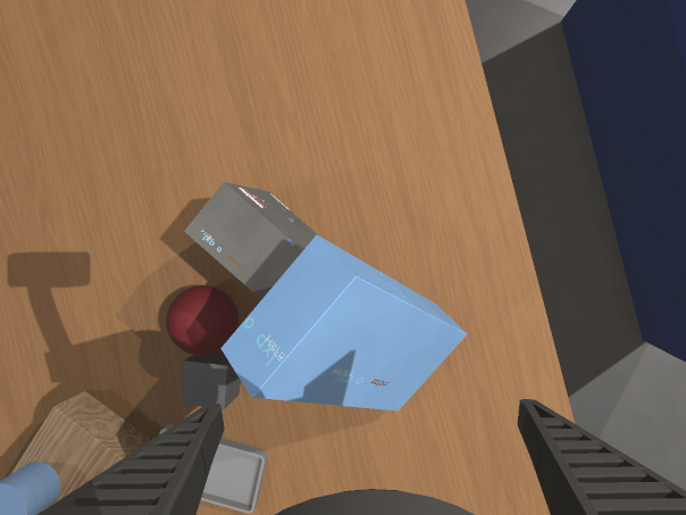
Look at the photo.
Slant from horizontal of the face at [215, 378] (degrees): 0
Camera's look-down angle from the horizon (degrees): 81
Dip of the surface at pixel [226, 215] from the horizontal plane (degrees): 0
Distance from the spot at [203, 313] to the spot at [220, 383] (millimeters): 63
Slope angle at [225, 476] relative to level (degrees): 0
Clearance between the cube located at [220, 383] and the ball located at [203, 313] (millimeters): 5
